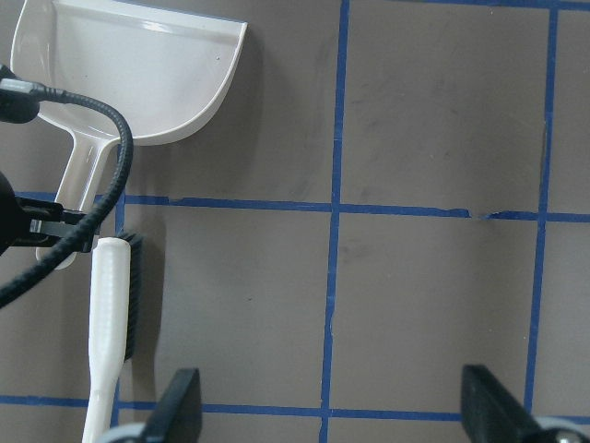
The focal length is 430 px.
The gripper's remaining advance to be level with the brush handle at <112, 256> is 27.4 cm.
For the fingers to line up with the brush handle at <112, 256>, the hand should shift 20.0 cm to the left.
